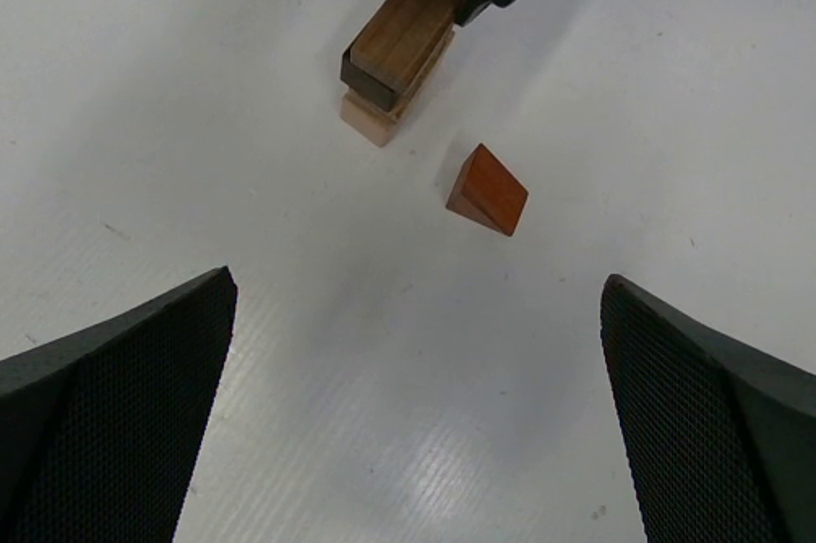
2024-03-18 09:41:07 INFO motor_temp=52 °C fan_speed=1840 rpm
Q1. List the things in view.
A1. Stacked wooden blocks, a wooden wedge, a black object at the top edge, two gripper fingers, a white surface

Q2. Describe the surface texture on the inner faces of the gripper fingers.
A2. A fine grid of small bumps

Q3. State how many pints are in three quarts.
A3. Six pints

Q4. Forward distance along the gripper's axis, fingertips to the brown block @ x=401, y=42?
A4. About 0.151 m.

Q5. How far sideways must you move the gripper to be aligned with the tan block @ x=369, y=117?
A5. Left by 0.032 m.

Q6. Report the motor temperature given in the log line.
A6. The motor temperature is 52 °C.

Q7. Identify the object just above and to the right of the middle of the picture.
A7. It is a reddish-brown wooden wedge.

